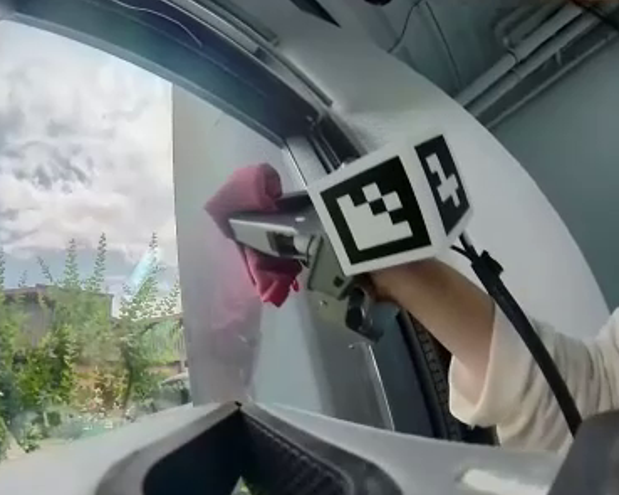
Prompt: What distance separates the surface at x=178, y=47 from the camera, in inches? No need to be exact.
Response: It's 14in away.

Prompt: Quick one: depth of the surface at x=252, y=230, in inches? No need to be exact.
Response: Around 9in.

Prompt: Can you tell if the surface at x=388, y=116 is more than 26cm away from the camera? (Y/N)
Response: Y.

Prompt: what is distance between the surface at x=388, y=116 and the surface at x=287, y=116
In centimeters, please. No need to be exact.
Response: roughly 23cm

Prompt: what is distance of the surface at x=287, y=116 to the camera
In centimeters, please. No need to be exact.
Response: About 59cm.

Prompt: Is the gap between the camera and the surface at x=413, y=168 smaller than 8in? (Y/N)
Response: Y.

